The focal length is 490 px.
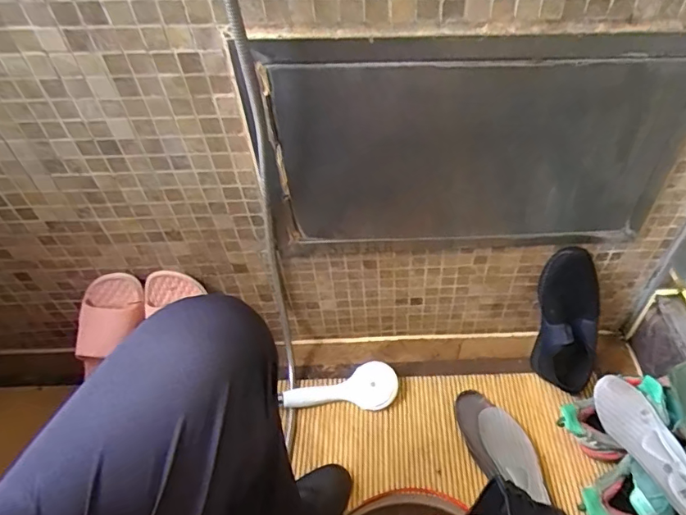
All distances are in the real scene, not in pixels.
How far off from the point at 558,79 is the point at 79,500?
651 mm

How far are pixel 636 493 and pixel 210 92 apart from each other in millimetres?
792

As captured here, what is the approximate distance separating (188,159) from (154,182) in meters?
0.07

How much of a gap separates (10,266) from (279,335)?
472 millimetres

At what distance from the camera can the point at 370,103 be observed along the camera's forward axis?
627mm

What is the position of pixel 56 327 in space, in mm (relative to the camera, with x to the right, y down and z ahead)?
(-559, 139, 1043)

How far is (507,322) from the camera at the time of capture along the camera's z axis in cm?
97.1

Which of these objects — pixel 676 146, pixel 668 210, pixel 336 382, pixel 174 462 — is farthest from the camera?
pixel 336 382

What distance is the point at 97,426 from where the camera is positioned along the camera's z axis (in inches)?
16.42

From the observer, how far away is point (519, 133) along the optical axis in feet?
2.13

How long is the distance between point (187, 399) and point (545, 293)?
2.011ft

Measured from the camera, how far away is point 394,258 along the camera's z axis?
0.85m

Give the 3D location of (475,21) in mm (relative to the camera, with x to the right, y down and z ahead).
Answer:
(154, -270, 548)

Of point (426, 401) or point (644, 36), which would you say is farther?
point (426, 401)

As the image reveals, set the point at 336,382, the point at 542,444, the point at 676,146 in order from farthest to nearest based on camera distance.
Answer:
the point at 336,382, the point at 542,444, the point at 676,146

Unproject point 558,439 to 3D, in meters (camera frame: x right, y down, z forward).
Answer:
(0.383, 0.322, 0.826)

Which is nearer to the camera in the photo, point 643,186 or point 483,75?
point 483,75

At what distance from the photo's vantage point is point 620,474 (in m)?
0.69

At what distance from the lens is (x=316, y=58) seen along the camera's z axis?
58.4 cm

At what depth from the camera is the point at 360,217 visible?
77.5cm

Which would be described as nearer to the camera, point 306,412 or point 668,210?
point 668,210

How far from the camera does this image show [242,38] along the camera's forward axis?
57.1 cm

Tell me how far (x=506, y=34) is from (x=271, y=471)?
0.54 meters
